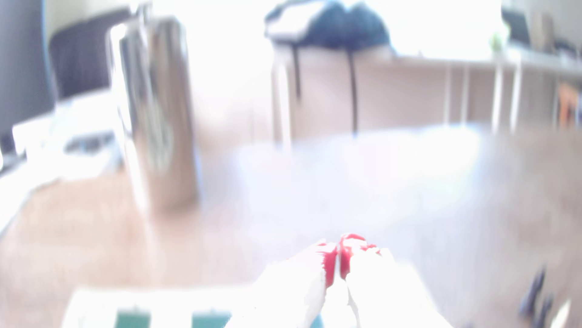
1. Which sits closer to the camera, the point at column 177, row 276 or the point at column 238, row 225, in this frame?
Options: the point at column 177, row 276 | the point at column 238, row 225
the point at column 177, row 276
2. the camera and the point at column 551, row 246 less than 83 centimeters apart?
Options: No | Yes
Yes
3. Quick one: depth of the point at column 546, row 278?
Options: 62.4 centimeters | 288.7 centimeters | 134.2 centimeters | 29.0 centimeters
29.0 centimeters
